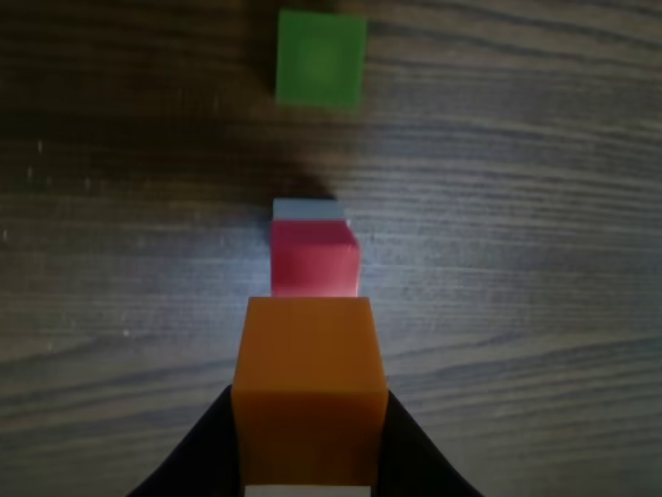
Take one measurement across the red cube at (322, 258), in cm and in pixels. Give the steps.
Real size ~ 2.4 cm
Endpoints: (272, 258), (359, 258)
Apparent size = 359 - 272 = 87 px
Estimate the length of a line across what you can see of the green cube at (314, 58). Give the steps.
Real size ~ 2.6 cm
Endpoints: (277, 56), (364, 61)
Apparent size = sqrt((364 - 277)**2 + (61 - 56)**2) = 87 px
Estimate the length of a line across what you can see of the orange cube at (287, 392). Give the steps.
Real size ~ 2.7 cm
Endpoints: (232, 392), (386, 392)
Apparent size = 386 - 232 = 154 px
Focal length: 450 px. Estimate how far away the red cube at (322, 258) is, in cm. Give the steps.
Depth = focal length * real size / apparent size = 450 * 2.4 / 87 = 12.4 cm
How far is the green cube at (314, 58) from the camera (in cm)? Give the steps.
Depth = focal length * real size / apparent size = 450 * 2.6 / 87 = 13.4 cm
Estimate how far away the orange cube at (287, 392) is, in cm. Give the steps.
Depth = focal length * real size / apparent size = 450 * 2.7 / 154 = 7.9 cm
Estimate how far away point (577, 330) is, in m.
0.207
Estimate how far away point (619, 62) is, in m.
0.166
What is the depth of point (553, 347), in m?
0.209
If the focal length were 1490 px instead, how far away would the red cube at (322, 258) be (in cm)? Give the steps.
Depth = focal length * real size / apparent size = 1490 * 2.4 / 87 = 41.1 cm
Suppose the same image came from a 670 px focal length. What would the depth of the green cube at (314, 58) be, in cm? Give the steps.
Depth = focal length * real size / apparent size = 670 * 2.6 / 87 = 20.0 cm
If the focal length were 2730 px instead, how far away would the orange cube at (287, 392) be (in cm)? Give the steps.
Depth = focal length * real size / apparent size = 2730 * 2.7 / 154 = 47.9 cm
